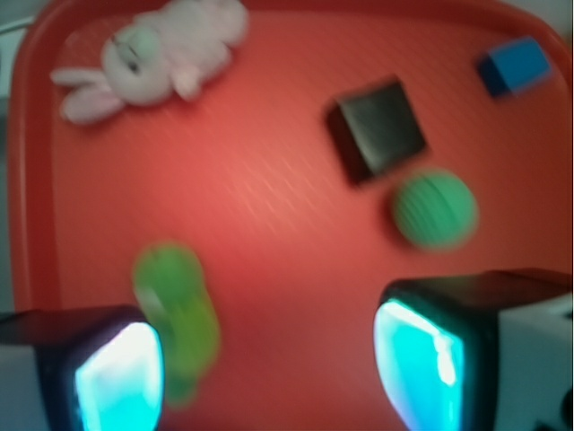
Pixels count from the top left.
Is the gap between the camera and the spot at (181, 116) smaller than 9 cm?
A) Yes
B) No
B
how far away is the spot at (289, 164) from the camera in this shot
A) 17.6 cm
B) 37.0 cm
A
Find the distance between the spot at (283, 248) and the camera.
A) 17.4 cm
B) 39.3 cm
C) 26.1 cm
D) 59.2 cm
A
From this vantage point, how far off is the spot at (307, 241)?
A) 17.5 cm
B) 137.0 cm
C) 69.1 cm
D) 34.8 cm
A
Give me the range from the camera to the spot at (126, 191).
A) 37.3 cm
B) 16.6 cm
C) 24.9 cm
B
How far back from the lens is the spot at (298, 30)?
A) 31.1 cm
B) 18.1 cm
B
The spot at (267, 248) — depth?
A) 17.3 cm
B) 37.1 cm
A
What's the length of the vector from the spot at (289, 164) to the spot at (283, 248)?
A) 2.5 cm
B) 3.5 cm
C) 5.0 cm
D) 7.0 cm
C
